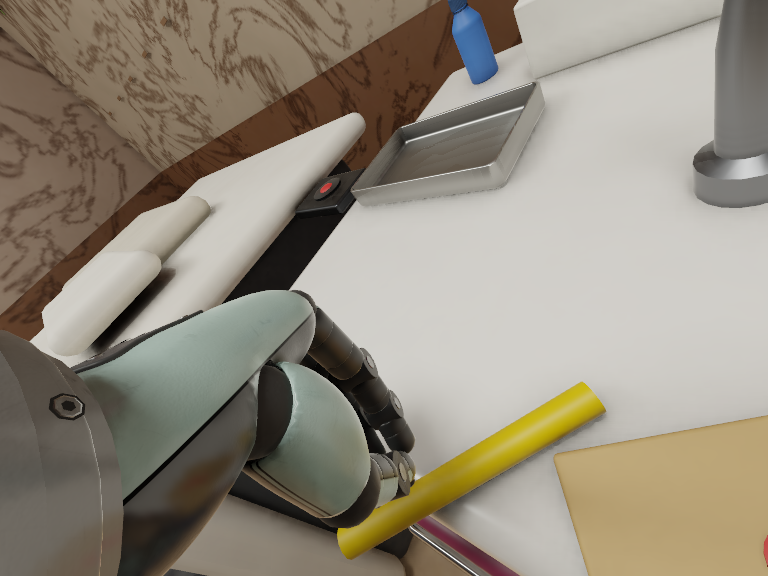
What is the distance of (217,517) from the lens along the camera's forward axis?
0.555m

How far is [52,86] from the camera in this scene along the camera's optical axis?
2.142 m

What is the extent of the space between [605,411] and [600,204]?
170 mm

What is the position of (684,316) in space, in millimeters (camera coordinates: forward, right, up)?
(195, 164, -16)

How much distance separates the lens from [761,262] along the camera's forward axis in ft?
0.629

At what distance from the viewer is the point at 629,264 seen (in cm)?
23.2

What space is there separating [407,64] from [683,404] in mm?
1047

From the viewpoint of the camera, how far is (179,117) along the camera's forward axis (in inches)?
71.38

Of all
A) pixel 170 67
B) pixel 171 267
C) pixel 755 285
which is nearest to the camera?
pixel 755 285

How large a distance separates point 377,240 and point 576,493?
0.319 metres

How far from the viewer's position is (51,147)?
7.077ft

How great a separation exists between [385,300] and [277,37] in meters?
1.163

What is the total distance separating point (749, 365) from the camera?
0.167m

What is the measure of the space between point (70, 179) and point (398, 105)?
229.7 cm

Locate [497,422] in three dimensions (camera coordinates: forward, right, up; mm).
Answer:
(213, 68, -80)

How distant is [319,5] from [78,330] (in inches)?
38.55

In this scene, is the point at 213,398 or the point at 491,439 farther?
the point at 491,439

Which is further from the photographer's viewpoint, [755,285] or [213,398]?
[755,285]

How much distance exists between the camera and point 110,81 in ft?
6.123

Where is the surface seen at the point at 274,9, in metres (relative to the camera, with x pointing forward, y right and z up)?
(1.048, -0.321, 0.816)

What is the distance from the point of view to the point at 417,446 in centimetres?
23.1

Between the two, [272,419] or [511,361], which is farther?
[511,361]

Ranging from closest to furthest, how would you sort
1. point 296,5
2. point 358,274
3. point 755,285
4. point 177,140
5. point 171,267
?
1. point 755,285
2. point 358,274
3. point 171,267
4. point 296,5
5. point 177,140
